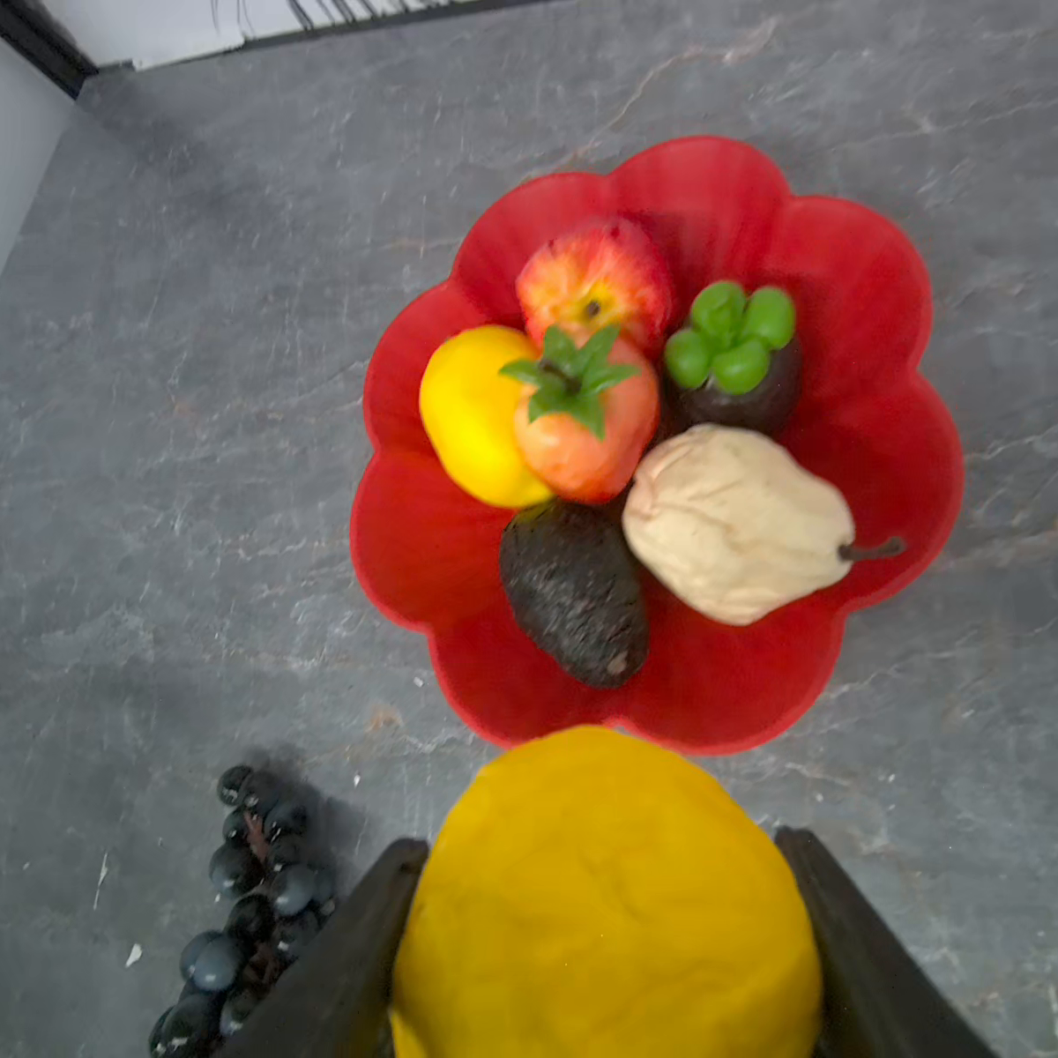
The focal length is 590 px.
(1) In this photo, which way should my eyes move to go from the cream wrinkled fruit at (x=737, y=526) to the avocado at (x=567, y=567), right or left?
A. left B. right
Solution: A
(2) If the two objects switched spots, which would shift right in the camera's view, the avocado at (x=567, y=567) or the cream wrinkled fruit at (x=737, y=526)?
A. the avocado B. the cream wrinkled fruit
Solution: A
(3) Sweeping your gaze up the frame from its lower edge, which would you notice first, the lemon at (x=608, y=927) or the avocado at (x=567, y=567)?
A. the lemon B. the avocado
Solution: A
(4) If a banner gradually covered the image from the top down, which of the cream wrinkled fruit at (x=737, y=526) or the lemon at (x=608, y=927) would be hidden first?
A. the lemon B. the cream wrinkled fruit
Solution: B
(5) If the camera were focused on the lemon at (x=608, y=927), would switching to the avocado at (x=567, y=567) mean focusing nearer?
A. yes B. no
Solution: B
